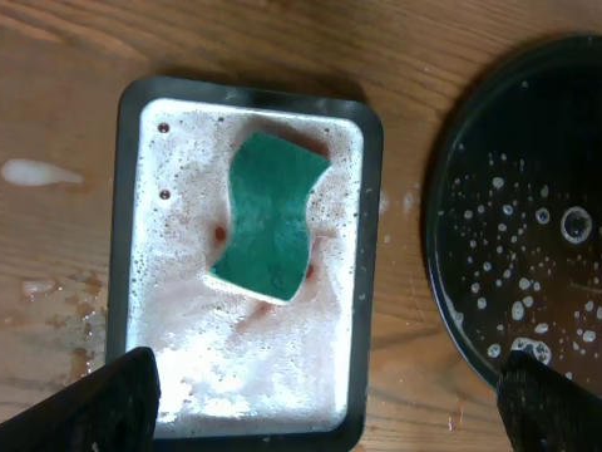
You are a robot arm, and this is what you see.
[request] Need depth of the sponge from the camera.
[A] 622 mm
[B] 302 mm
[reply] B
[request] Need depth of the grey tray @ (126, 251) from the camera.
[A] 891 mm
[B] 1548 mm
[C] 512 mm
[D] 295 mm
[reply] D
[request] What direction, left or right, puts the gripper in line with the sponge?
[A] right
[B] left
[reply] B
[request] If you want to line up with the grey tray, is it a left or a right move?
[A] left
[B] right
[reply] A
